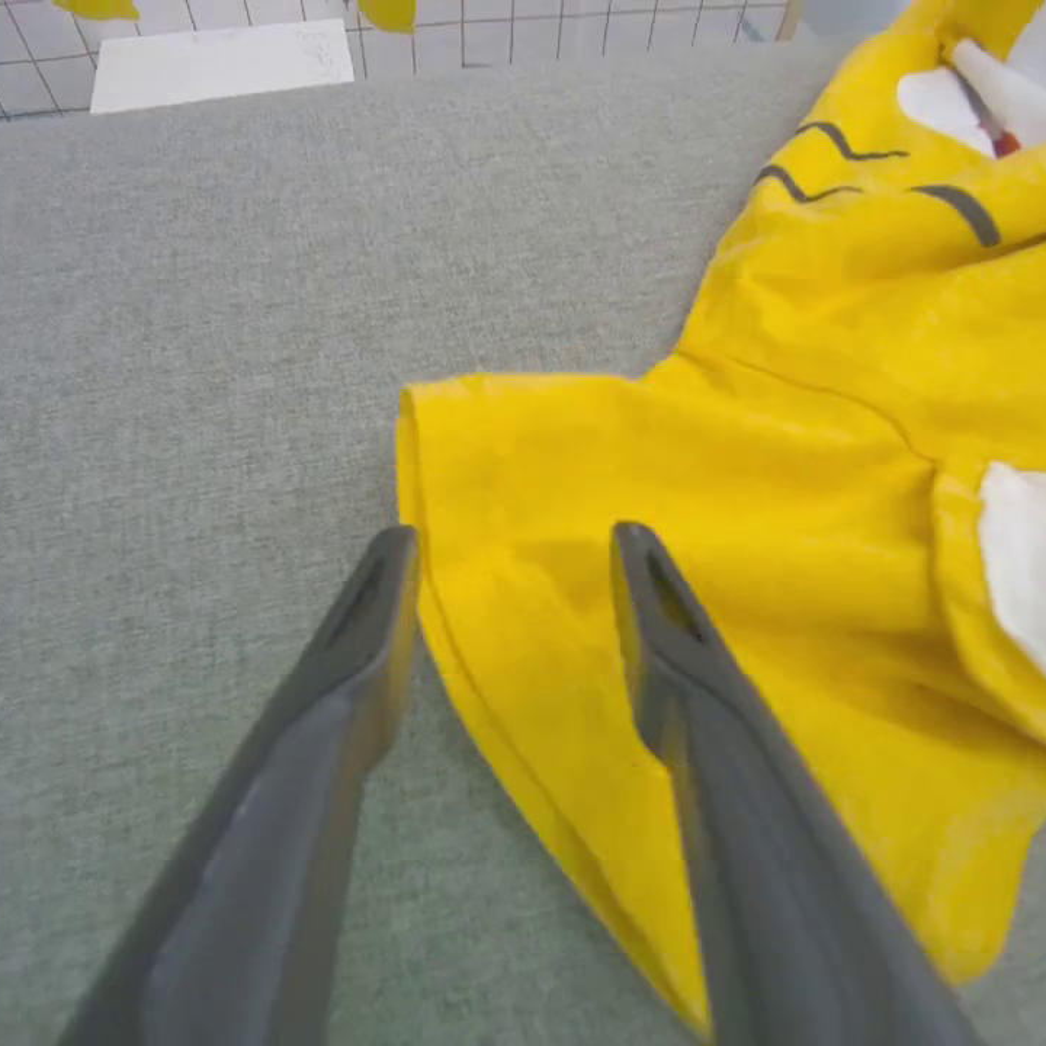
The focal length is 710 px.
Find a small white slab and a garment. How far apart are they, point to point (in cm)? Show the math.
Small white slab: at (179, 67), depth ~ 60.0 cm
Garment: at (1011, 448), depth ~ 14.9 cm
Difference across the image ~ 52.0 cm
Depth difference = 60.0 - 14.9 = 45.1 cm
Total distance = sqrt(difference across the image**2 + depth difference**2) = sqrt(52.0**2 + 45.1**2) = 68.8 cm
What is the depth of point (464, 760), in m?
0.12
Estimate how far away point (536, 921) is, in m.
0.10
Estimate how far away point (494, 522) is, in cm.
13.7
